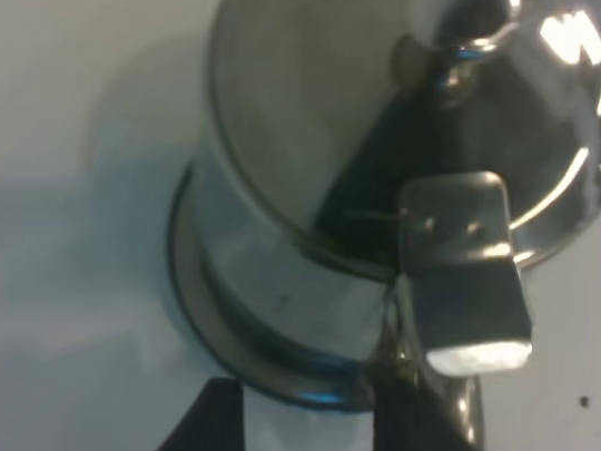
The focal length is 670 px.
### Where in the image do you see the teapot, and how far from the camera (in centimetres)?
(380, 125), 11.3 centimetres

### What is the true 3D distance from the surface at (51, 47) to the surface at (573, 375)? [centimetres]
18.5

